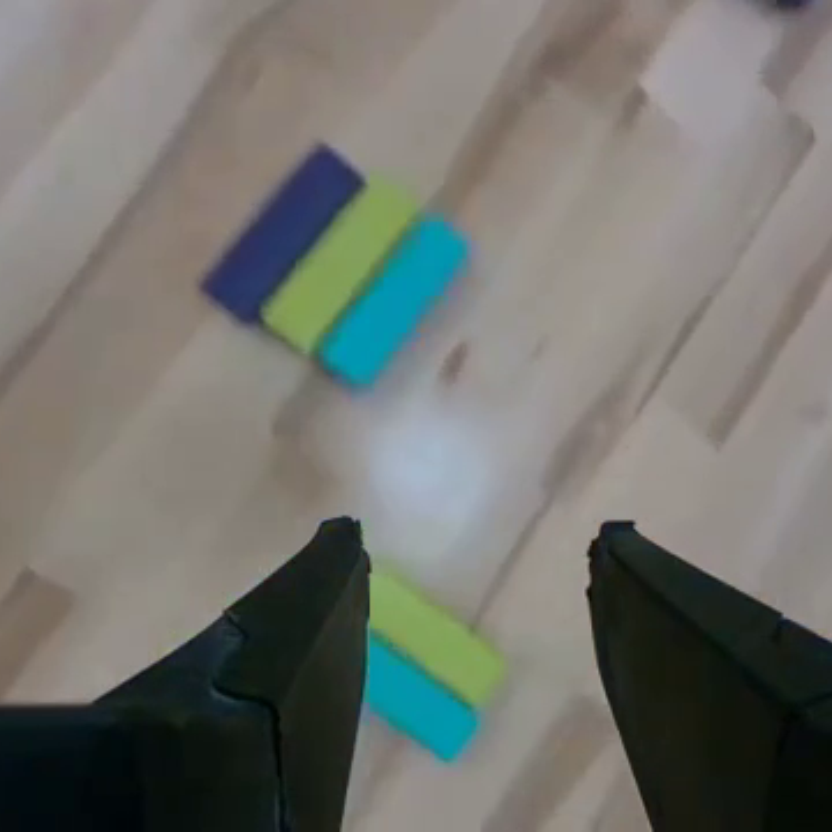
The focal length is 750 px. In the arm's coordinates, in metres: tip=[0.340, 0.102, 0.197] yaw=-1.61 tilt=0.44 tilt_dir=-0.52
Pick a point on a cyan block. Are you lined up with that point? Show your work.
Cyan block: at (377, 322)
Spot straight below the gripper: (335, 489)
Error right in the picture ≈ 0.015 m
Error up in the picture ≈ 0.067 m
Picture right, in the arm's axes = (cos(yaw), sin(yaw)) = (cos(-1.61), sin(-1.61)) = (-0.039, -0.999)
Picture up, in the arm's axes = (-sin(yaw), cos(yaw)) = (0.999, -0.039)
Move = error right × picture right + error up × picture up = 0.015 × (-0.039, -0.999) + 0.067 × (0.999, -0.039) = (0.066, -0.018) m
Target = tip + move = (0.340, 0.102) + (0.066, -0.018) = (0.406, 0.084) m
Distance to move = √(0.066² + (-0.018)²) = 0.068 m
Lined up (within 0.02 m)? 0.068 ≥ 0.02, so no
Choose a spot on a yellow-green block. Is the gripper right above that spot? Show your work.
Yellow-green block: at (343, 262)
Spot straight below the gripper: (335, 489)
Error right in the picture ≈ 0.001 m
Error up in the picture ≈ 0.090 m
Picture right, in the arm's axes = (cos(yaw), sin(yaw)) = (cos(-1.61), sin(-1.61)) = (-0.039, -0.999)
Picture up, in the arm's axes = (-sin(yaw), cos(yaw)) = (0.999, -0.039)
Move = error right × picture right + error up × picture up = 0.001 × (-0.039, -0.999) + 0.090 × (0.999, -0.039) = (0.090, -0.005) m
Target = tip + move = (0.340, 0.102) + (0.090, -0.005) = (0.430, 0.097) m
Distance to move = √(0.090² + (-0.005)²) = 0.090 m
Lined up (within 0.02 m)? 0.090 ≥ 0.02, so no
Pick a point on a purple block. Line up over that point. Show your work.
Purple block: at (296, 216)
Spot straight below the gripper: (335, 489)
Error right in the picture ≈ -0.017 m
Error up in the picture ≈ 0.107 m
Picture right, in the arm's axes = (cos(yaw), sin(yaw)) = (cos(-1.61), sin(-1.61)) = (-0.039, -0.999)
Picture up, in the arm's axes = (-sin(yaw), cos(yaw)) = (0.999, -0.039)
Move = error right × picture right + error up × picture up = -0.017 × (-0.039, -0.999) + 0.107 × (0.999, -0.039) = (0.108, 0.013) m
Target = tip + move = (0.340, 0.102) + (0.108, 0.013) = (0.448, 0.115) m
Distance to move = √(0.108² + 0.013²) = 0.109 m
Lined up before moving (within 0.02 m)? 0.109 ≥ 0.02, so no
